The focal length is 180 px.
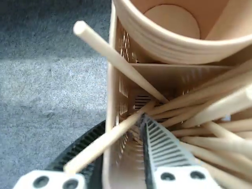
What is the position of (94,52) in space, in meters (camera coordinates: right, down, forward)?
(-0.028, -0.038, 0.159)

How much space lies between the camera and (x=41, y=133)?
177 millimetres

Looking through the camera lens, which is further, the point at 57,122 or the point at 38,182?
the point at 57,122

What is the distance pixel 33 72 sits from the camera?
168mm

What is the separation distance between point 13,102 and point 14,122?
0.068 ft

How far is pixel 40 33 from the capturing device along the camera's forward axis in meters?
0.16

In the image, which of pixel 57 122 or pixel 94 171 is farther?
pixel 57 122

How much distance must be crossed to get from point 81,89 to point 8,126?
0.283 ft

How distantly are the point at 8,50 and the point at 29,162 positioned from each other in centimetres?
11.3

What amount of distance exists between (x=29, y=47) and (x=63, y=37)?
0.04 metres

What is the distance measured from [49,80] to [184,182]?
5.65 inches

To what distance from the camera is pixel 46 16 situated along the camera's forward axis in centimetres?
16.2

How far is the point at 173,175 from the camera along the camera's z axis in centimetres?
7.5

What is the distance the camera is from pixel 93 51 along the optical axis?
159mm

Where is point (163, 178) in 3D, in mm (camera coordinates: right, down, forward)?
(16, 36, 77)

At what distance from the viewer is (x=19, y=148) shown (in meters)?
0.18

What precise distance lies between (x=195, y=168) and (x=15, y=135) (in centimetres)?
17.4

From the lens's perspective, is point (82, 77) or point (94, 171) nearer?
point (94, 171)

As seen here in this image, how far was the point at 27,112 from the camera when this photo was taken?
0.17 m

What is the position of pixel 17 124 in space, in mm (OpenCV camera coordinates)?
(-108, 30, 178)

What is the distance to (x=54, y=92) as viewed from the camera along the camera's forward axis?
16.9cm
